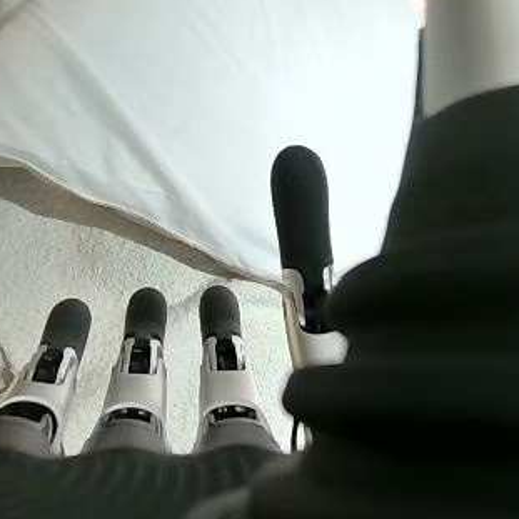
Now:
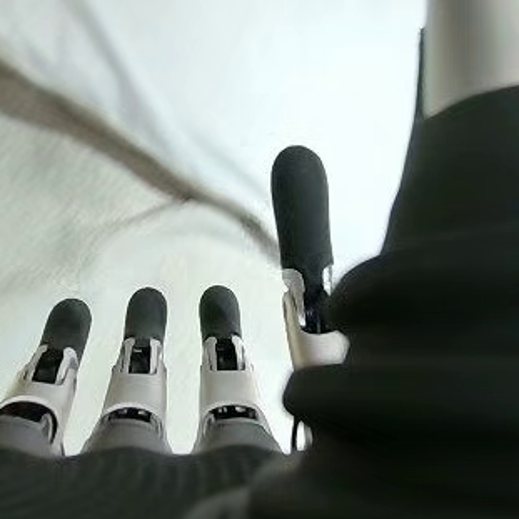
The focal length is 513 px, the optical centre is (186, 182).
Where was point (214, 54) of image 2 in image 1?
[228, 138]
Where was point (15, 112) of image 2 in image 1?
[58, 219]
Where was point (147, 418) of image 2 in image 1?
on the gripper
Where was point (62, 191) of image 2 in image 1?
[114, 286]
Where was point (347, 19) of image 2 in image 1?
[318, 62]
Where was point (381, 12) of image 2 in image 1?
[340, 43]
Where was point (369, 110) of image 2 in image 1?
[349, 149]
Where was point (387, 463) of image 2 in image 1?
on the gripper
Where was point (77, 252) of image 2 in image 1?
hidden
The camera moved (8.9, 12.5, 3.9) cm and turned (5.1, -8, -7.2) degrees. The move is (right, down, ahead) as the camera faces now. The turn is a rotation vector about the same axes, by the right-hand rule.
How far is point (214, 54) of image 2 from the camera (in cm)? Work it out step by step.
In image 1: (228, 138)
Lens distortion: small
Without the rotation = (228, 138) rotated by (-5.1, 8, 7.2) degrees = (303, 194)
Disparity in y = 194 - 54 = 140 px
Pixels from centre = 194 - 182 = 12 px
Depth = (focal length · move down - pixels from centre · move ahead) / disparity = (513 · 12.5 - 12 · 3.9) / 140 = (6412.5 - 46.8) / 140 = 6365.7 / 140 = 45.5 cm
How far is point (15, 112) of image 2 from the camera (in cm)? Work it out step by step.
In image 1: (58, 219)
Lens distortion: small
Without the rotation = (58, 219) rotated by (-5.1, 8, 7.2) degrees = (125, 252)
Disparity in y = 252 - 112 = 140 px
Pixels from centre = 252 - 182 = 70 px
Depth = (focal length · move down - pixels from centre · move ahead) / disparity = (513 · 12.5 - 70 · 3.9) / 140 = (6412.5 - 273) / 140 = 6139.5 / 140 = 43.9 cm
